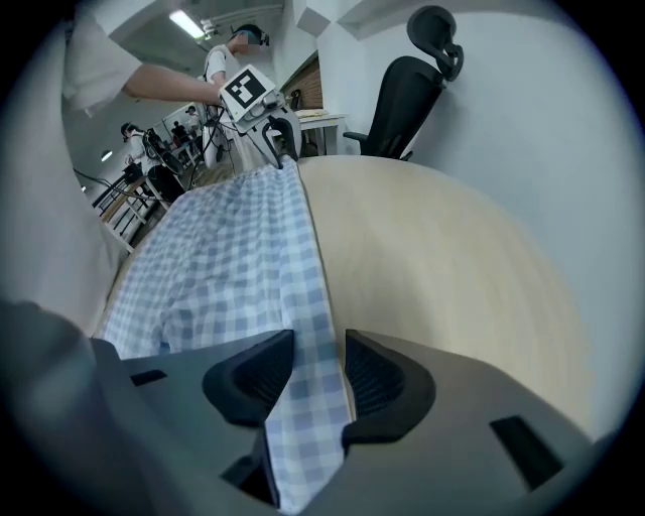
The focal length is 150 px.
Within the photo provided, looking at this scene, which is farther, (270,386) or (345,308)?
(345,308)

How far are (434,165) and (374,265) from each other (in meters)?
0.77

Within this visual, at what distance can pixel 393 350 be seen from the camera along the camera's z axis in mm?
73

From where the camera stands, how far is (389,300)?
12.2 cm

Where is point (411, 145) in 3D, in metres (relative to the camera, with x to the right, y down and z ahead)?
(0.485, -0.579, 0.636)

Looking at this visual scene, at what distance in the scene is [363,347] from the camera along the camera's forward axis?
86mm

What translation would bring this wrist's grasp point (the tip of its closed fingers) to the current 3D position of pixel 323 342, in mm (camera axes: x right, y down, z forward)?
(9, 14, 2)

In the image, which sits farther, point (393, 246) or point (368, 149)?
point (368, 149)

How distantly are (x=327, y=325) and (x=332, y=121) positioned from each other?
1.18m

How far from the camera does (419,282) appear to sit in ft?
0.42

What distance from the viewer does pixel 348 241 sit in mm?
166

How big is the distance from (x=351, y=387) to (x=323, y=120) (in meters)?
1.21

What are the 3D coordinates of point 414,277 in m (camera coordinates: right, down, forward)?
(0.090, 0.022, 0.132)

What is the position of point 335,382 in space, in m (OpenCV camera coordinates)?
(0.011, 0.091, 0.090)

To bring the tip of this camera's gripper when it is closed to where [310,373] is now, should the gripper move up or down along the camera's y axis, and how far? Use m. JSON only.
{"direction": "down", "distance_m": 0.033}

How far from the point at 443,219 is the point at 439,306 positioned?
13.2cm

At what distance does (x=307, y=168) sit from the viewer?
293mm

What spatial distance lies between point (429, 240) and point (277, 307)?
0.18 m

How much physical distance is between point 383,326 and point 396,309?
0.060 ft

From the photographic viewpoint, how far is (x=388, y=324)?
11.1cm

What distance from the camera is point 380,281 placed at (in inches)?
5.26

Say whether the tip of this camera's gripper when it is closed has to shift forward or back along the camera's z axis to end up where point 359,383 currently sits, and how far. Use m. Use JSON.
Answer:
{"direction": "back", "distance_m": 0.021}

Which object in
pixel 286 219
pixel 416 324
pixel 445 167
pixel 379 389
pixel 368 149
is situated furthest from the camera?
pixel 445 167

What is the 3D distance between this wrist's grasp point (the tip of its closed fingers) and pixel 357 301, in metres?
0.04

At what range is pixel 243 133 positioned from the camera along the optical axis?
0.746 feet

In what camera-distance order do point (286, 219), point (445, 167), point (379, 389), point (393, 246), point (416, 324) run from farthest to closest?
point (445, 167)
point (286, 219)
point (393, 246)
point (416, 324)
point (379, 389)

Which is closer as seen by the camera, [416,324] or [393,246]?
[416,324]
